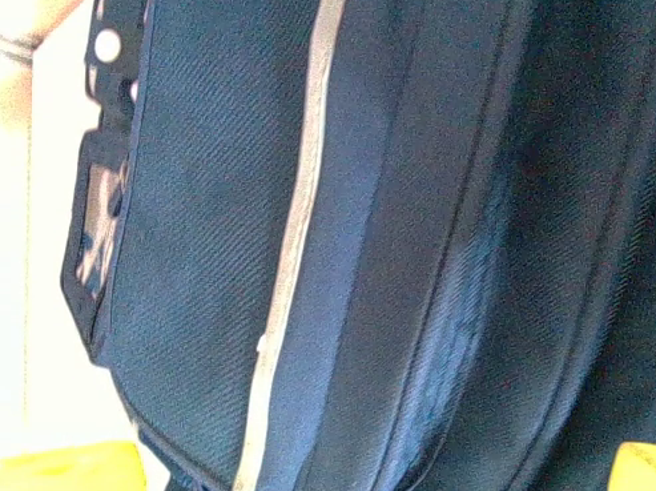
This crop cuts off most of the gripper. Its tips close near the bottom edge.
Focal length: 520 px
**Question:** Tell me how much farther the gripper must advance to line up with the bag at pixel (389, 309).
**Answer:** 5.0 cm.

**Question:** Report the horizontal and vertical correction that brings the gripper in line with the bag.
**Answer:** Right 0.3 cm; up 0.5 cm.

